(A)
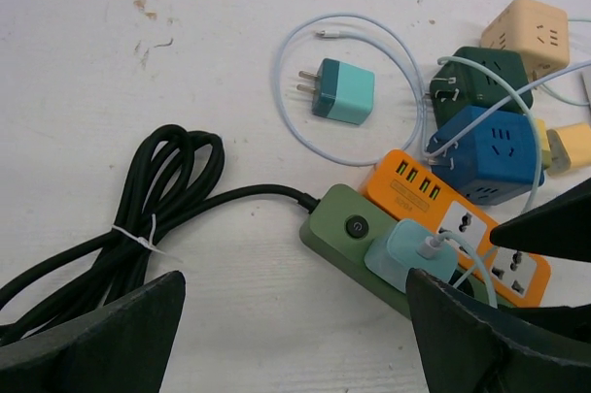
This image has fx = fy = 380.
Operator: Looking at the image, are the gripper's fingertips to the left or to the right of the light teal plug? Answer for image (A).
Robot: Left.
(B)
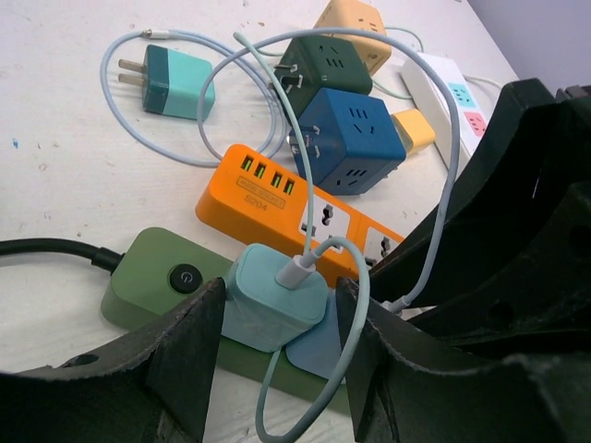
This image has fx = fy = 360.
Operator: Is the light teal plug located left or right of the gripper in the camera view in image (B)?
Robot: Left.
